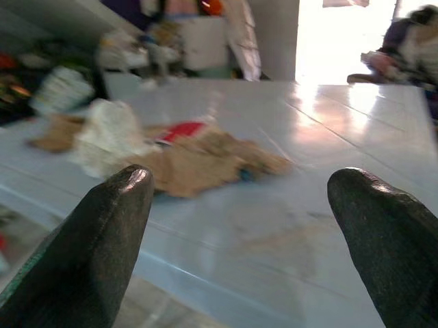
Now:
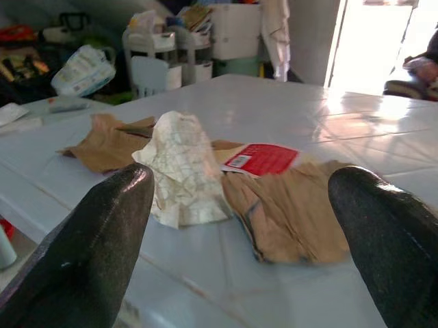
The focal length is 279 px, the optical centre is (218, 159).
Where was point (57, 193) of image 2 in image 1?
[19, 168]
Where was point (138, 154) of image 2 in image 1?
[82, 136]
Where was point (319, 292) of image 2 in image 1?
[186, 199]
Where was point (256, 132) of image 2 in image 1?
[189, 118]
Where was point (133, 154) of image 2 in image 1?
[76, 136]
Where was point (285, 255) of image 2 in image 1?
[168, 180]
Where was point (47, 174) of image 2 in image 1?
[13, 158]
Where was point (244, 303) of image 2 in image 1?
hidden
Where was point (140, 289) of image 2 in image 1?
[69, 209]
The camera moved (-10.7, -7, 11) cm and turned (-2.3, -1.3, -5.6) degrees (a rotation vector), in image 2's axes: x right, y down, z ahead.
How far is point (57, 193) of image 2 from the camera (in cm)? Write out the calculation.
Same point in image 1: (19, 168)
Lens distortion: small
Without the rotation = (19, 168) rotated by (2.3, 1.3, 5.6) degrees = (29, 138)
Shift in y = 138 - 193 = -55 px
Pixels from centre = 138 - 159 = -21 px
Depth = (focal length * move down - pixels from centre * move ahead) / shift = (279 * (-7) - (-21) * 11) / (-55) = (-1953 - (-231)) / (-55) = -1722 / (-55) = 31.3 cm
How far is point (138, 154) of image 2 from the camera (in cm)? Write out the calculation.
Same point in image 1: (82, 136)
Lens distortion: small
Without the rotation = (82, 136) rotated by (2.3, 1.3, 5.6) degrees = (92, 112)
Shift in x = 92 - 138 = -46 px
Pixels from centre = 92 - 218 = -126 px
Depth = (focal length * move right - pixels from centre * move ahead) / shift = (279 * (-10.7) - (-126) * 11) / (-46) = (-2985.3 - (-1386)) / (-46) = -1599.3 / (-46) = 34.8 cm
